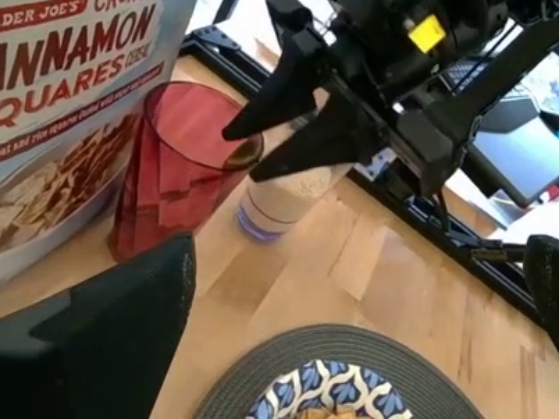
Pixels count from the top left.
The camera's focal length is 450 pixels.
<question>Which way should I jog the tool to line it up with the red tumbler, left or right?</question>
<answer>Left</answer>
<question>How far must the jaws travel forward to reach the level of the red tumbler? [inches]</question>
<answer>7.2 in</answer>
